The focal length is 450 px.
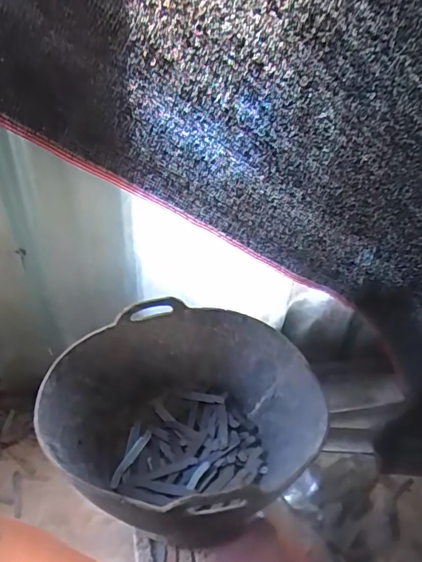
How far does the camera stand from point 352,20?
71.8cm

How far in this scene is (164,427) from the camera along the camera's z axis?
838 mm

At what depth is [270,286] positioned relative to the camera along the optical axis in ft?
3.75

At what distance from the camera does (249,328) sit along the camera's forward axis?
0.80m

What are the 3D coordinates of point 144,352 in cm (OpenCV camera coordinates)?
(-12.3, 13.1, 82.4)

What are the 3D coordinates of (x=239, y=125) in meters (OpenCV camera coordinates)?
(0.047, -0.259, 0.744)

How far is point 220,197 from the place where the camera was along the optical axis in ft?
2.70

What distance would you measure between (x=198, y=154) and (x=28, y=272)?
505mm

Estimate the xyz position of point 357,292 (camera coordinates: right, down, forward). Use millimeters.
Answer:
(395, 31, 1210)

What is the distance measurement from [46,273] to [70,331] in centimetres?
18.3

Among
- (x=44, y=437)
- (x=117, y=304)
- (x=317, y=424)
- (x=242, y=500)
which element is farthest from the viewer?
(x=117, y=304)

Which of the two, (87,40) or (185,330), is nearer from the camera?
(87,40)

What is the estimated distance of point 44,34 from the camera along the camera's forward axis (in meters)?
0.59

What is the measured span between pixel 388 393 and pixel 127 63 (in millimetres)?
1194

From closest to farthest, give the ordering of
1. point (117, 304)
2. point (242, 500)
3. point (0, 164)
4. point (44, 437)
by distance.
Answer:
1. point (242, 500)
2. point (44, 437)
3. point (0, 164)
4. point (117, 304)

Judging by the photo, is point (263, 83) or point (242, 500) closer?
point (242, 500)

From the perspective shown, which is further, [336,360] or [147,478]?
[336,360]

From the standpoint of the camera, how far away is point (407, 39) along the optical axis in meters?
0.75

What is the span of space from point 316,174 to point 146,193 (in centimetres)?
33.4

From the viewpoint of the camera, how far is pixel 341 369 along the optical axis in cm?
151.5

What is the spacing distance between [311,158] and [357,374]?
35.04 inches

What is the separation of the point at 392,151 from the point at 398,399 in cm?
78.6

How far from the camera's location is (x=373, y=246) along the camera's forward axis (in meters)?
1.06
